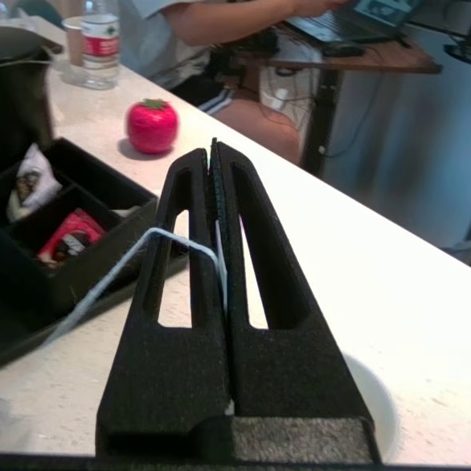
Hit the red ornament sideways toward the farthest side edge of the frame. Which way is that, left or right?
right

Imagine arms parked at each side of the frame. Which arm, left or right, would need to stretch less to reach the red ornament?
left

